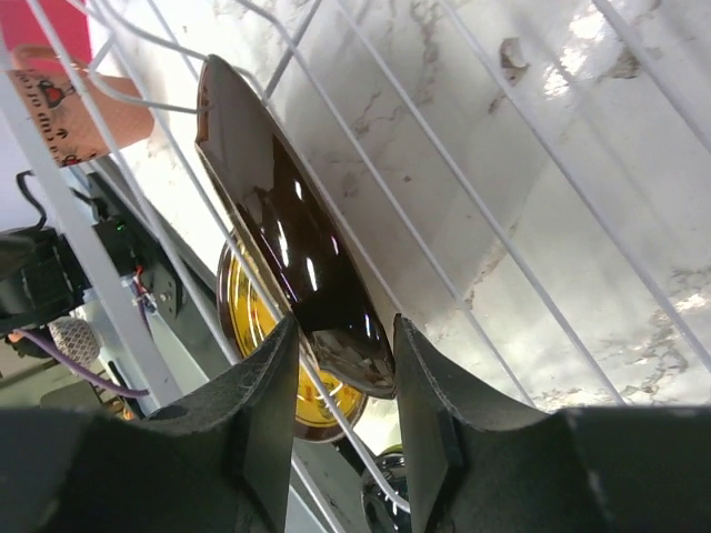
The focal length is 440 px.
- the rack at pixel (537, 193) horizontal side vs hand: right
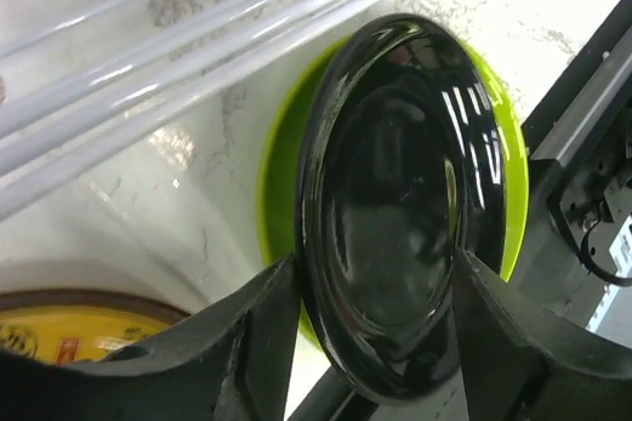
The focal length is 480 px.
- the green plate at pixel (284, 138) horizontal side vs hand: left
